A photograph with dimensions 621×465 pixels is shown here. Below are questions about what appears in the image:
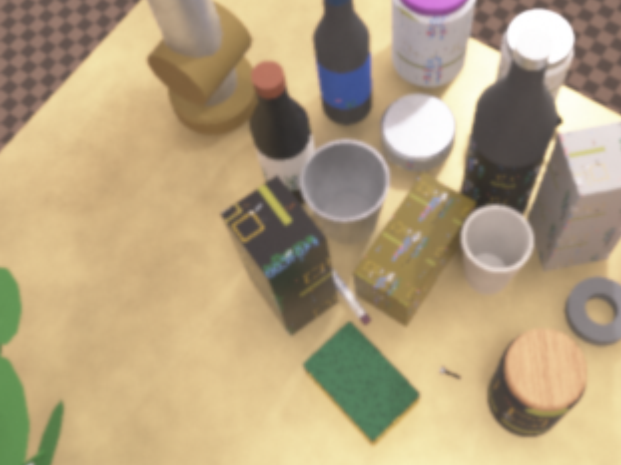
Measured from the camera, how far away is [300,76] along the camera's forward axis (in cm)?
104.3

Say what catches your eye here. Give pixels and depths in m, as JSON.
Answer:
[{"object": "can", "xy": [418, 132], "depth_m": 0.964}, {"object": "box", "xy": [590, 192], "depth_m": 0.746}]

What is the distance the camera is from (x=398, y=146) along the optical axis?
3.150 ft

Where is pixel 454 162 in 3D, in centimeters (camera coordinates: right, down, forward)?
(16.2, -7.9, 98.6)

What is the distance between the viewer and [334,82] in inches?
36.52

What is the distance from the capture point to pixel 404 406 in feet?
2.81

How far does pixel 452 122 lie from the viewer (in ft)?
3.17

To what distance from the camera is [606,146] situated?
761 millimetres

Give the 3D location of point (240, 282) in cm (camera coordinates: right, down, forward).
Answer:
(-7.5, 5.3, 95.6)

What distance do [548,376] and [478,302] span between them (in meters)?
0.18

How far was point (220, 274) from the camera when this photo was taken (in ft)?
3.15

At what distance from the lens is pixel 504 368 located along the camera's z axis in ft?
2.54
